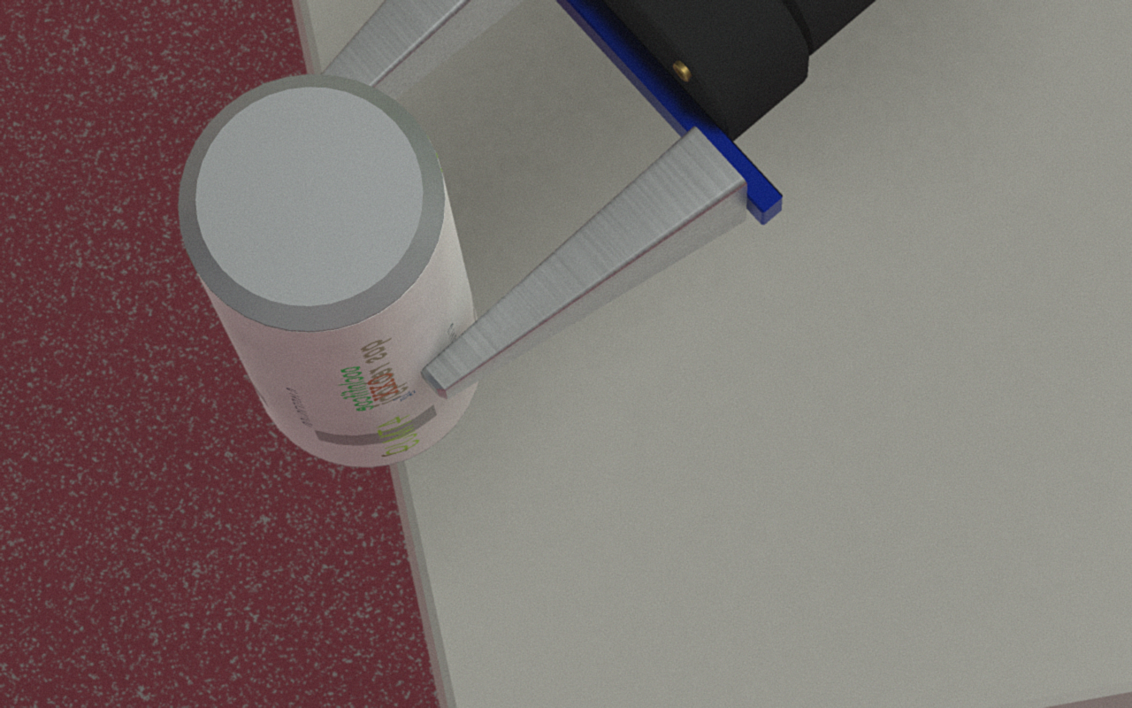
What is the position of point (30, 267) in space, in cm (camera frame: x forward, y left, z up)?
(199.5, 28.2, 4.5)

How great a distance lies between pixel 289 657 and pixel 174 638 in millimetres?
58

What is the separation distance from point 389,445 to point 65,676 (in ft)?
3.432

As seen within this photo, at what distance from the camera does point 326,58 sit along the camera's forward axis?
42.13 inches

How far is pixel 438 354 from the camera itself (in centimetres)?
80.5

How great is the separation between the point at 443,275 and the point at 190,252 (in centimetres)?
5.4

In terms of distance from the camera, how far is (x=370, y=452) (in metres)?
0.851

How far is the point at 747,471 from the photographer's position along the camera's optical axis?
3.274ft

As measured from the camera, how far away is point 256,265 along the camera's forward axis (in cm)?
74.4

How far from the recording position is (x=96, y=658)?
1870 millimetres

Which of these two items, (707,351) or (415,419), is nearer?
(415,419)

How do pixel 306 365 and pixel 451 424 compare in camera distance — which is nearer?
pixel 306 365

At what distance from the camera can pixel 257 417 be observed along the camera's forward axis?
1947mm

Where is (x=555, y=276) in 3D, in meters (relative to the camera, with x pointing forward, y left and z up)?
(0.801, 0.002, 0.016)

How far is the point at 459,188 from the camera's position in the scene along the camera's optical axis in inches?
41.20

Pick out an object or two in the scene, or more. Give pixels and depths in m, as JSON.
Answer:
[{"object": "can", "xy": [331, 264], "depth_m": 0.743}]

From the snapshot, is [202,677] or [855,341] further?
[202,677]
